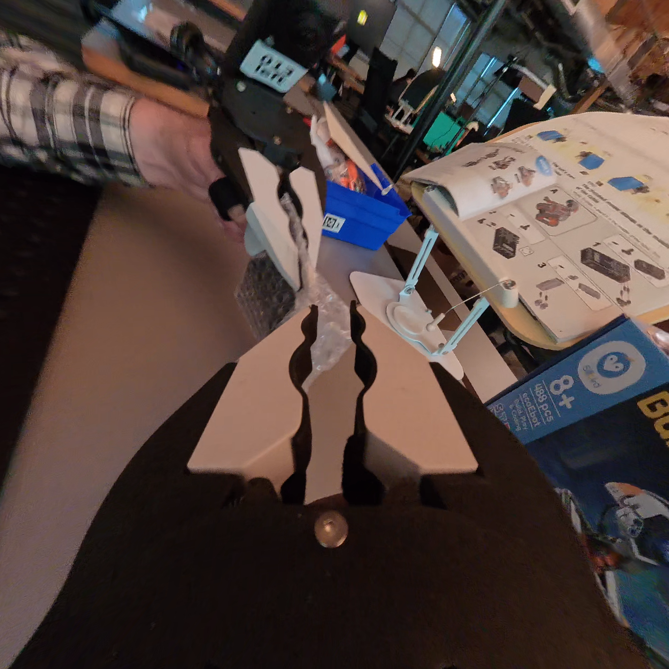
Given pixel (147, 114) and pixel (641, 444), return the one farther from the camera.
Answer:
Pixel (147, 114)
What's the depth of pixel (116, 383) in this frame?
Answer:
22.8 cm
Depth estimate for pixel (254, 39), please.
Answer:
18.0 cm
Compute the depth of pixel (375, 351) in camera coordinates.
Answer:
10.0 cm
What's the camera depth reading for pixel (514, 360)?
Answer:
223.9 cm
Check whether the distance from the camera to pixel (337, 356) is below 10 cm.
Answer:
No
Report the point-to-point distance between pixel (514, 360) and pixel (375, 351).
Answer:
257.8 cm
